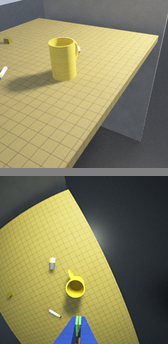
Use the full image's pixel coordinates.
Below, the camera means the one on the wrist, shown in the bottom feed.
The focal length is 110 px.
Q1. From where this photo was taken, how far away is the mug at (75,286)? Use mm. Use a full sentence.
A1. The camera sees the mug at (75,286) at a depth of 498 mm.

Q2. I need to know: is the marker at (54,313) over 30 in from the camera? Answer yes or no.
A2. No

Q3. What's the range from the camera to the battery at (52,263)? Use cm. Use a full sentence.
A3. From the viewpoint of this photo, the battery at (52,263) is 47.8 cm away.

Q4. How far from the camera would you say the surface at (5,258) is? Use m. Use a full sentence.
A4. Measured from the camera, the surface at (5,258) is 0.498 m away.

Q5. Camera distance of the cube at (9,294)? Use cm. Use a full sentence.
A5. The estimated depth of the cube at (9,294) from the camera is 47.0 cm.

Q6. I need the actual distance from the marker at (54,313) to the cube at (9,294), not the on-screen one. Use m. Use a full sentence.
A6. The Euclidean distance from the marker at (54,313) to the cube at (9,294) measures 0.259 m.

